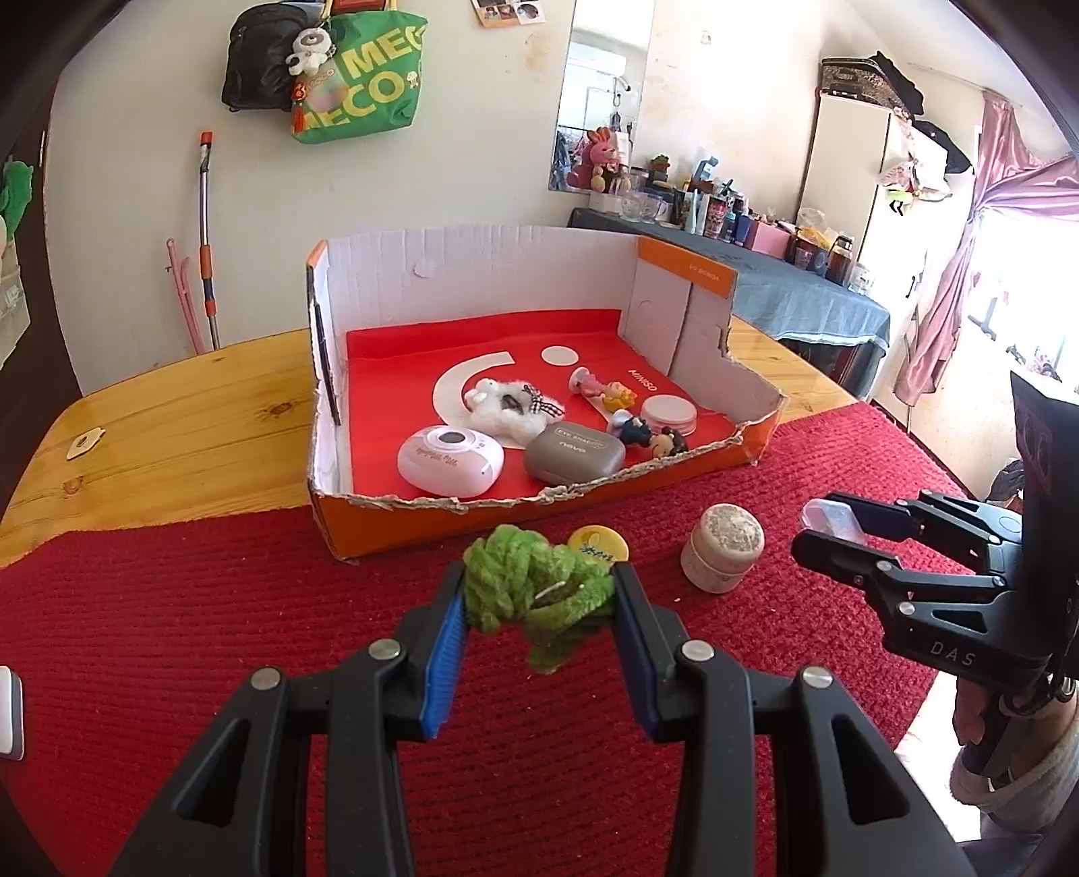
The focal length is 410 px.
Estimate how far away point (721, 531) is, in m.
0.17
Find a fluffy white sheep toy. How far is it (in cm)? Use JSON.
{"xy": [514, 409], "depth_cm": 25.8}
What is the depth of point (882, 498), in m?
0.26
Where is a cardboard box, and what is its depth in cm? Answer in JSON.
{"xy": [672, 297], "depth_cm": 31.9}
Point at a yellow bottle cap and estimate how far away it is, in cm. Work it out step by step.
Location: (593, 540)
Endpoints: (574, 532), (628, 555)
Apparent span = sqrt((628 - 574)**2 + (555 - 532)**2) = 59 px
Actual span ~ 2.8 cm
Depth = focal length * actual span / apparent span = 410 * 2.8 / 59 = 19.5 cm
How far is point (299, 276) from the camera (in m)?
0.98
